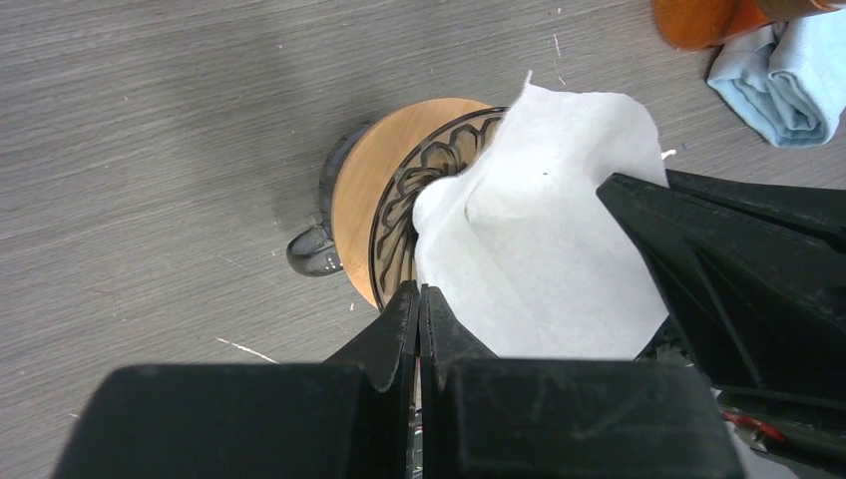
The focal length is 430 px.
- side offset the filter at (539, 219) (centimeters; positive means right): 4.9
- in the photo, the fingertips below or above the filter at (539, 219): below
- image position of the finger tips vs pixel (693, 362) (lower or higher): higher
